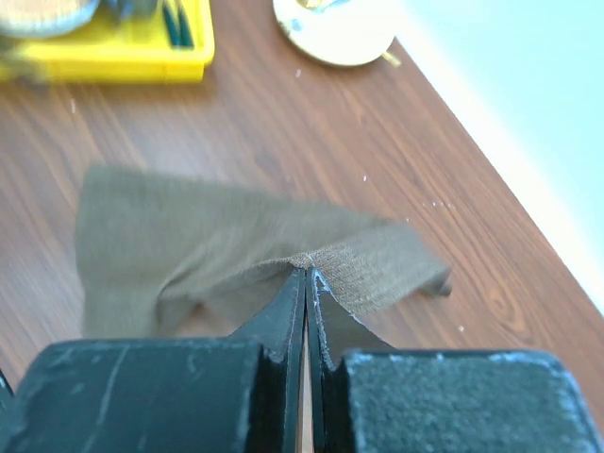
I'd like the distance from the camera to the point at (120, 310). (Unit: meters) 0.417 meters
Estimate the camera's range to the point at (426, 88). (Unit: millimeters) 620 millimeters
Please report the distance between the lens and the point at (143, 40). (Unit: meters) 0.509 meters
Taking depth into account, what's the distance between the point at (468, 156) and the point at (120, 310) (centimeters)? 55.3 centimeters
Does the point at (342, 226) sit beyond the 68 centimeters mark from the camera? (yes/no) no
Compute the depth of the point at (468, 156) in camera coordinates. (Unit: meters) 0.605 meters
